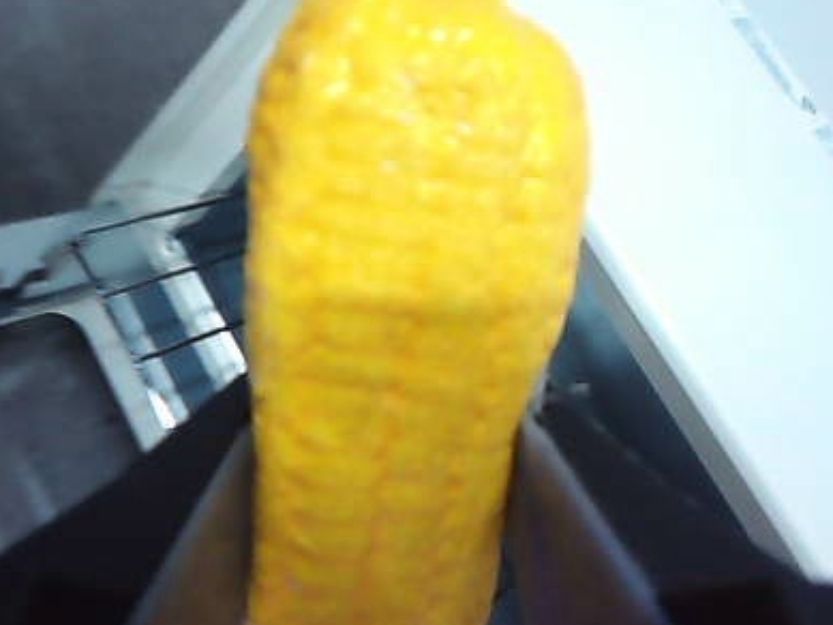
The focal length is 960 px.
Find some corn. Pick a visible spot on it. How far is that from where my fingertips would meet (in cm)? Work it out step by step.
Where the fingertips would meet: at (386, 395), depth ≈ 13.4 cm
Corn: at (416, 146), depth ≈ 9.1 cm
Forward = object depth - fingertip depth = 9.1 - 13.4 = -4.3 cm
Right of the fingertips ≈ 0.3 cm
Down from the fingertips ≈ -3.2 cm
Straight-line distance = √(forward² + right² + down²) = √((-4.3)² + 0.3² + (-3.2)²) = 5.4 cm
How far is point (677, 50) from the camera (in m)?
0.329
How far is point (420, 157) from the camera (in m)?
0.091
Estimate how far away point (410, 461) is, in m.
0.100
